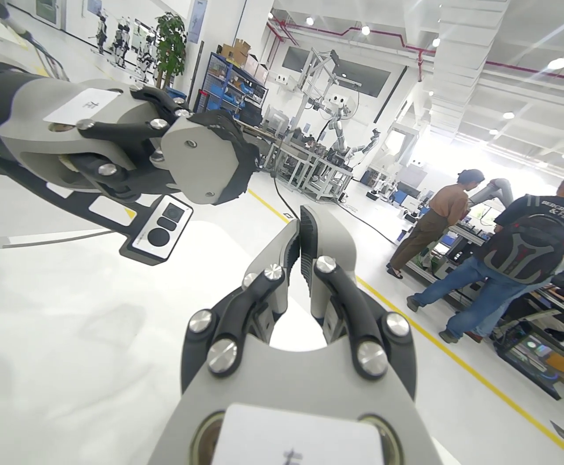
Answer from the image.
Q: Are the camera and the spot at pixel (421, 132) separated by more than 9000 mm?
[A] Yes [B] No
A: [B] No
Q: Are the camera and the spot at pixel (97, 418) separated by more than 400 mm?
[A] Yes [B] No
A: [B] No
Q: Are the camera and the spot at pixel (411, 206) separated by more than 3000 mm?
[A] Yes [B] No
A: [A] Yes
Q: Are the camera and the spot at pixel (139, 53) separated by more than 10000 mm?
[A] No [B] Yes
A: [A] No
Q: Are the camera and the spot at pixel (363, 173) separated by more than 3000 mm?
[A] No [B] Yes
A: [B] Yes
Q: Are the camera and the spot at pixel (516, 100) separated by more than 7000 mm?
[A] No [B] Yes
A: [A] No
